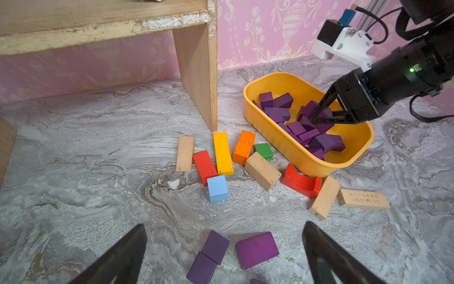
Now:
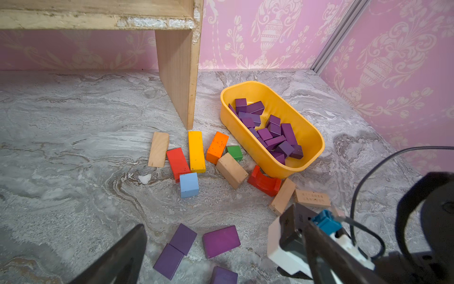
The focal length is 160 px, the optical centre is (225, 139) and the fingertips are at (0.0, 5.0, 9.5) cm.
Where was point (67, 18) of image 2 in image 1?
[87, 31]
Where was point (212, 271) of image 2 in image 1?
[249, 283]
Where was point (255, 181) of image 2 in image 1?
[290, 181]
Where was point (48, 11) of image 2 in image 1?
[71, 28]
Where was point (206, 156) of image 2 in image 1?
[233, 157]
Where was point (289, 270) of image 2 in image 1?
out of view
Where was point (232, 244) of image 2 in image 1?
[269, 254]
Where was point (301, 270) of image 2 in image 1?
out of view
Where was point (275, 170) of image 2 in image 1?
[313, 167]
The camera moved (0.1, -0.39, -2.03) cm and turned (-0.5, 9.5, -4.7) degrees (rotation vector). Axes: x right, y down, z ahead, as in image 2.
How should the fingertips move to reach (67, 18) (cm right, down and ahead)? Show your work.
Match in image 1: (87, 31)
Lens distortion: small
Corrected for the turn = (87, 31) rotated by (0.5, -9.5, 4.7) degrees = (43, -5)
Parallax in x = 43 - 67 = -24 px
Pixels from centre = 43 - 225 = -182 px
Depth = (focal length * move right - pixels from centre * move ahead) / parallax = (160 * 0.1 - (-182) * (-2.03)) / (-24) = (16 - 369.46) / (-24) = -353.46 / (-24) = 14.7 cm
Right of the camera ≈ -14.7 cm
Down from the camera ≈ -10.5 cm
From the fingertips = (right, down, depth) - fingertips = (-14.7, -10.5, 14.7) - (0.0, 5.0, 9.5) = (-14.7, -15.5, 5.2) cm
Between the fingers? no
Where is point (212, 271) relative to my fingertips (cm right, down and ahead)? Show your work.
Match in image 1: (249, 283)
Lens distortion: small
Corrected for the turn = (249, 283) rotated by (0.5, -9.5, 4.7) degrees = (211, 280)
Parallax in y = 280 - 271 = 9 px, too small to triangulate
Depth ≈ 23.5 cm
Right of the camera ≈ -1.8 cm
Down from the camera ≈ 18.2 cm
From the fingertips = (right, down, depth) - fingertips = (-1.8, 18.2, 23.5) - (0.0, 5.0, 9.5) = (-1.8, 13.2, 14.0) cm
Between the fingers? no
